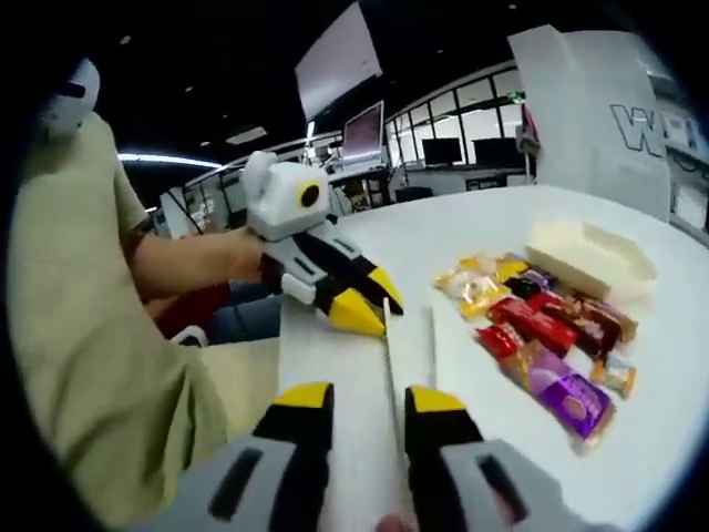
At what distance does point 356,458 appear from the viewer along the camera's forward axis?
10.1cm

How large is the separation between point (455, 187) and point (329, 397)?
238.6 cm

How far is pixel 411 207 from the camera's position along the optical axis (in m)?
0.626

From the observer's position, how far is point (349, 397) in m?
0.142

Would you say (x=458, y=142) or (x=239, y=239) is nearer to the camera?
(x=239, y=239)

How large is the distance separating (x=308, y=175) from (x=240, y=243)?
118 mm

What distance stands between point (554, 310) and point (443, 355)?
105mm

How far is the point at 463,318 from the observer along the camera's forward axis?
0.189 meters

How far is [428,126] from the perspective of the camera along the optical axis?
3.951m

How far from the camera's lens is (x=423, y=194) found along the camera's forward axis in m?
2.463

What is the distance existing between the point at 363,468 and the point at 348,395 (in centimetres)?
5.5

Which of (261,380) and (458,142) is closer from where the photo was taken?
(261,380)

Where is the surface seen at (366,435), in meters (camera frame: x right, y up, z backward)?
(0.000, -0.091, -0.114)

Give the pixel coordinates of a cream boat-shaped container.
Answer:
(587, 255)

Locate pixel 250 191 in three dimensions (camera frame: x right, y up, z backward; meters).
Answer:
(-0.106, 0.081, -0.184)

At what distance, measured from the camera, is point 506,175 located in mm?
1941

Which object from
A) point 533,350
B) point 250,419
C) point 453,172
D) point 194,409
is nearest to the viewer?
point 533,350

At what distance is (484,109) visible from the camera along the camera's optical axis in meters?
2.634
